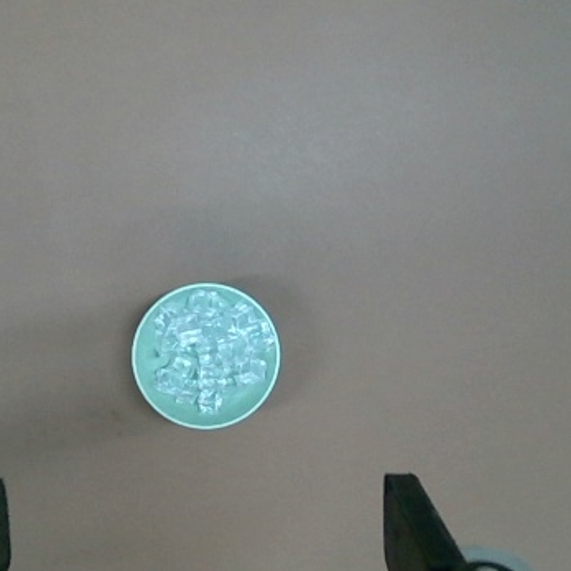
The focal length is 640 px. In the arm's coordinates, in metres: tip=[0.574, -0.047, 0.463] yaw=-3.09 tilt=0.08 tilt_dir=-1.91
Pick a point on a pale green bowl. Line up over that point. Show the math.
Pale green bowl: pixel (247, 400)
Where the gripper would land: (209, 299)
Offset right in the image ≈ 0.034 m
Offset up in the image ≈ -0.094 m
Image right, in the arm's axes = (cos(yaw), sin(yaw)) = (cos(-3.09), sin(-3.09)) = (-0.999, -0.052)
Image up, in the arm's axes = (-sin(yaw), cos(yaw)) = (0.052, -0.999)
Move = offset right × image right + offset up × image up = 0.034 × (-0.999, -0.052) + (-0.094) × (0.052, -0.999) = (-0.039, 0.092) m
Goal = tip + move = (0.574, -0.047) + (-0.039, 0.092) = (0.535, 0.045) m
Distance to move = √((-0.039)² + 0.092²) = 0.100 m
Lined up already (within 0.02 m)? 0.100 ≥ 0.02, so no
